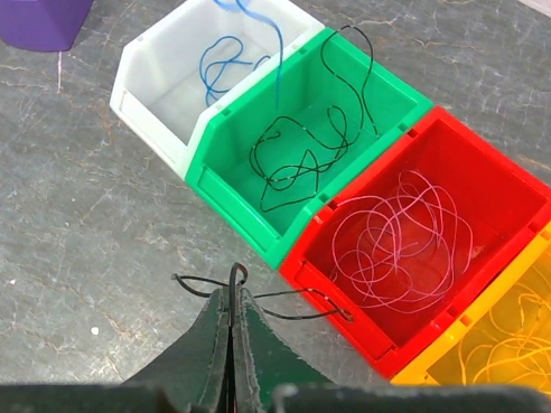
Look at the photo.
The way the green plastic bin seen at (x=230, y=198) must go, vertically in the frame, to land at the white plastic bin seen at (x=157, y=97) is up.
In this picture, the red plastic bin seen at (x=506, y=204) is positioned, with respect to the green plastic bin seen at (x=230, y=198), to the right.
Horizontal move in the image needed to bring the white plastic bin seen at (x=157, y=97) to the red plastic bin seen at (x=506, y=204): right.
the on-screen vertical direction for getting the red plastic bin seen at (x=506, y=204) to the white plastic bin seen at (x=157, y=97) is up
